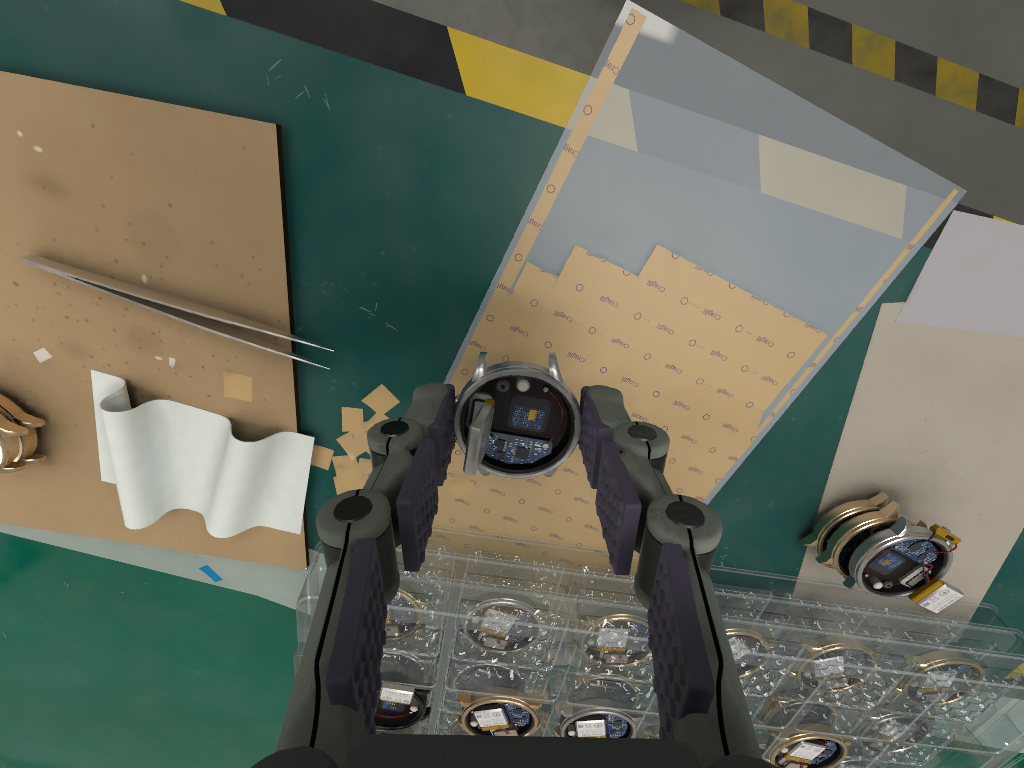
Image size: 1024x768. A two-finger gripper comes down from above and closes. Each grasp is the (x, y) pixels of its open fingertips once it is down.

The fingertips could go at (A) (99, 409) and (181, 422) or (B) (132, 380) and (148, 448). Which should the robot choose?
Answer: A

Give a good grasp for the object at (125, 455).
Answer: [[92, 455], [210, 470]]

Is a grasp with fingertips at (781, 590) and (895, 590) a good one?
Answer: No

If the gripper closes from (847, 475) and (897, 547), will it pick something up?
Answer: No

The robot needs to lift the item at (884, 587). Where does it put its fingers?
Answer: [[793, 566], [950, 507]]

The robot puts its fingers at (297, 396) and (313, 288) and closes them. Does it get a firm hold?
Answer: No

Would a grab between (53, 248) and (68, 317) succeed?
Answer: No

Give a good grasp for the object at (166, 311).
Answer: [[184, 337], [188, 274]]

